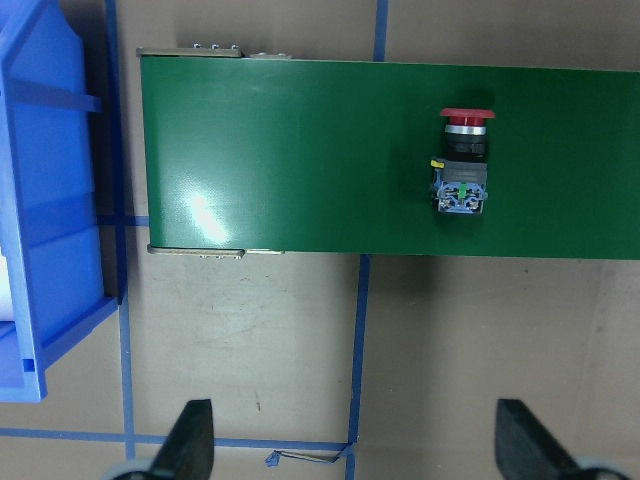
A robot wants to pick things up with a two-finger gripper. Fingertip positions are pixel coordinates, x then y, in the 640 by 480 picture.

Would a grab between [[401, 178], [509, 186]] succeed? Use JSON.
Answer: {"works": true}

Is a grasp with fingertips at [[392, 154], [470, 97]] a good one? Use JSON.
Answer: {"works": false, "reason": "slips"}

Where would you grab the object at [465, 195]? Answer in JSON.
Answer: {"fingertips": [[418, 195], [498, 142]]}

